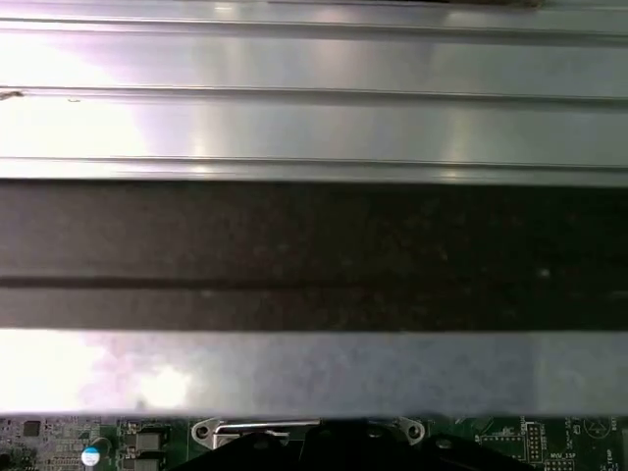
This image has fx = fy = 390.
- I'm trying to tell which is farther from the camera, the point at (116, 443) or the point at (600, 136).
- the point at (600, 136)
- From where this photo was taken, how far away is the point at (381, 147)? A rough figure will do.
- 9 in
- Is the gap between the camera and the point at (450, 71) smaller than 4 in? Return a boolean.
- false
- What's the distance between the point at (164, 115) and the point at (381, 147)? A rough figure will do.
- 5 in
